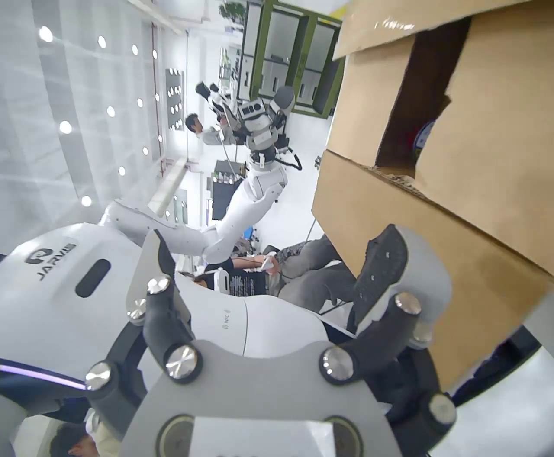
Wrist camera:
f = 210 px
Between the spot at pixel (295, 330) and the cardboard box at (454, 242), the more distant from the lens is the spot at pixel (295, 330).
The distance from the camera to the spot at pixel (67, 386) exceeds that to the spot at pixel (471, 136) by 117 mm.
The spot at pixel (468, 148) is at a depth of 126 mm.
